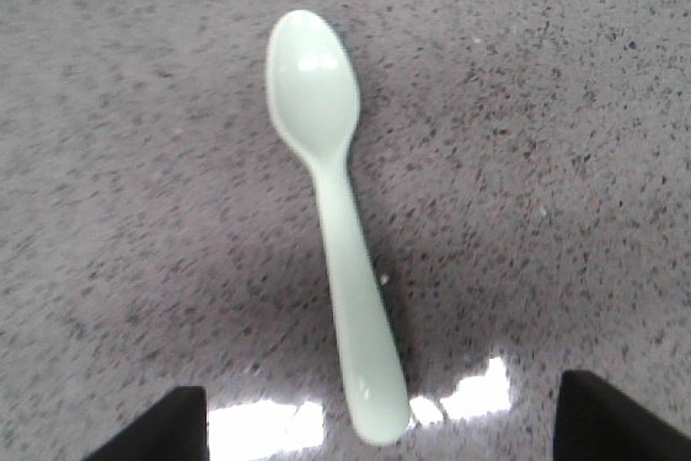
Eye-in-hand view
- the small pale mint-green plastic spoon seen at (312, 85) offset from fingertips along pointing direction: 5 inches
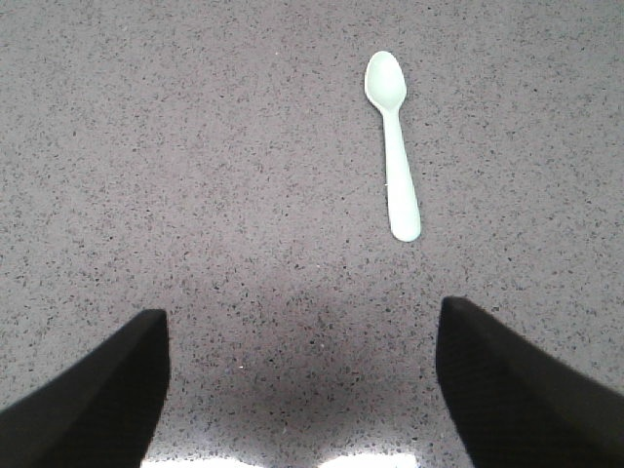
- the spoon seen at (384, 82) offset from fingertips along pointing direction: 11 inches
